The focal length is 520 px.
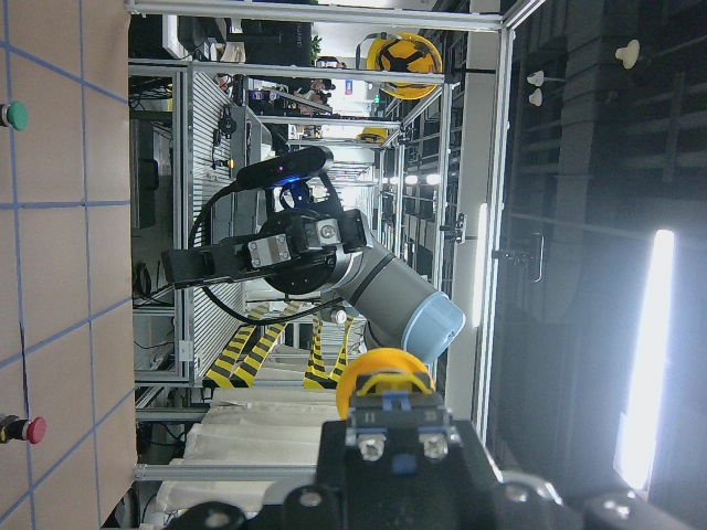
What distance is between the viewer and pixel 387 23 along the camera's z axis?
1224 millimetres

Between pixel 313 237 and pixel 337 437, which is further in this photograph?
pixel 313 237

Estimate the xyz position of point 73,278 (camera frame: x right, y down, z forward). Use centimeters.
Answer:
(-55.1, 2.7, 98.4)

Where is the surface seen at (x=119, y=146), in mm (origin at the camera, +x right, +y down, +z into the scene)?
(-542, -265, 1154)

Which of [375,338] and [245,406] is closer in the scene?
[375,338]

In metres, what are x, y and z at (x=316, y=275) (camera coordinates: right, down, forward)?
(-0.040, 0.009, 0.450)

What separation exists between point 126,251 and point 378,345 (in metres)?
0.854

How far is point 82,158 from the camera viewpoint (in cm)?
99.7

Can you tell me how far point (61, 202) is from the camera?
3.047ft

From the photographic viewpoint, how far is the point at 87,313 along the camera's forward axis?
103.1 cm

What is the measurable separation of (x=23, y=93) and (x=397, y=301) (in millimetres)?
710

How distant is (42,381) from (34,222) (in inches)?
10.72

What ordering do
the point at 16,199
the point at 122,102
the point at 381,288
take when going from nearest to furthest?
the point at 381,288
the point at 16,199
the point at 122,102

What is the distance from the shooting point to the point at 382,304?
538 mm

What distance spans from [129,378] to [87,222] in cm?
40.7

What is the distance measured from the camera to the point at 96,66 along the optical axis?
1034 mm

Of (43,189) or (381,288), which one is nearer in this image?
(381,288)

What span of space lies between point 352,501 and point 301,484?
0.013 meters

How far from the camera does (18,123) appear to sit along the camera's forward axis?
0.724 metres

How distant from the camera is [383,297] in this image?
537 millimetres

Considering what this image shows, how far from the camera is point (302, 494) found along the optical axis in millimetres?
113

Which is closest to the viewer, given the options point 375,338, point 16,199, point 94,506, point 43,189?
point 375,338

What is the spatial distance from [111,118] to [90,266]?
1.073 feet
